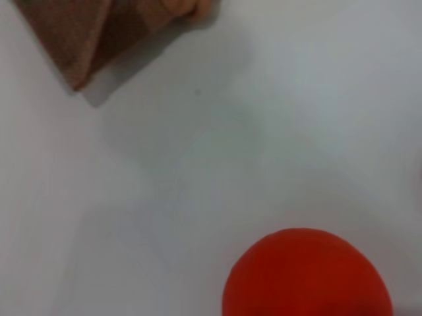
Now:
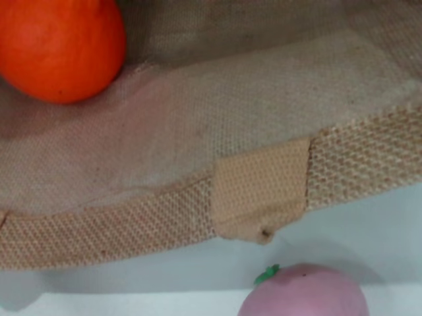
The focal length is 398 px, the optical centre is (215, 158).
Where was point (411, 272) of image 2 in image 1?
out of view
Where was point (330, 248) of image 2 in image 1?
out of view
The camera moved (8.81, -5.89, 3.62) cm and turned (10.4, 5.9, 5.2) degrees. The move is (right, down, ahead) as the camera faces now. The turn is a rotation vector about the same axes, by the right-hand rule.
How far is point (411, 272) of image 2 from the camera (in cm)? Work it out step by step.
In image 1: out of view, so can't triangulate
Depth by eye ≈ 21.4 cm
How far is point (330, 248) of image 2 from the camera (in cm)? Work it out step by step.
In image 1: out of view, so can't triangulate
Depth by eye ≈ 22.2 cm
